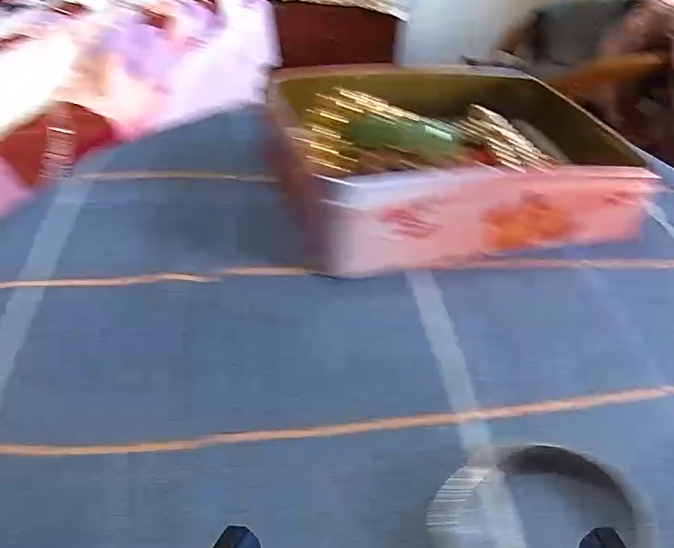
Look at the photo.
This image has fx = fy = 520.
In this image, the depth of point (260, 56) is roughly 72 inches.
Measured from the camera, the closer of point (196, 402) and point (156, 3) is point (196, 402).
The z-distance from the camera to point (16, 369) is 7 inches.
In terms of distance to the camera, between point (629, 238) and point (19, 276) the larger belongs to point (629, 238).
